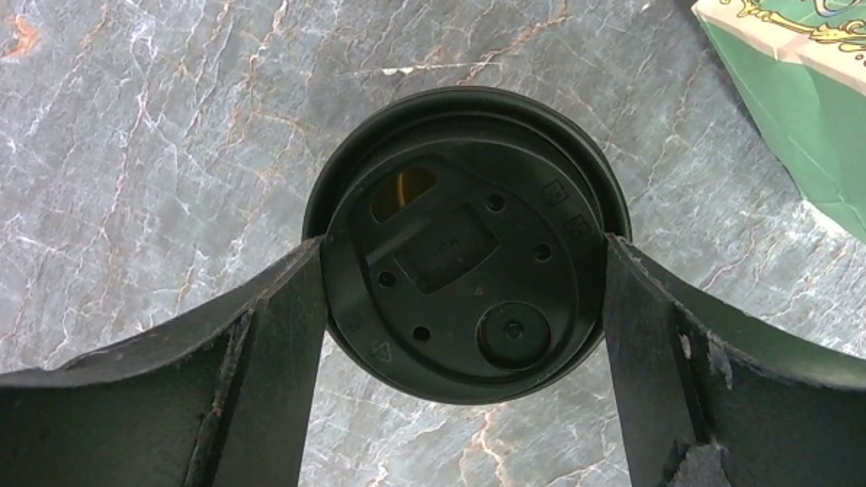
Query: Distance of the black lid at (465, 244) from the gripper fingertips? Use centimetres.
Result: 0.4 cm
